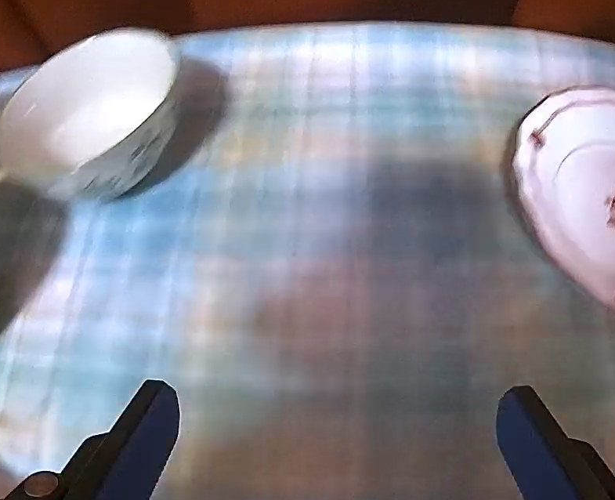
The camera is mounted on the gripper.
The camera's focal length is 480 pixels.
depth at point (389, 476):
20 centimeters
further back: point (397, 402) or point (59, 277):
Point (59, 277)
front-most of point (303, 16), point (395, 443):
Point (395, 443)
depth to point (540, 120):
26 centimeters
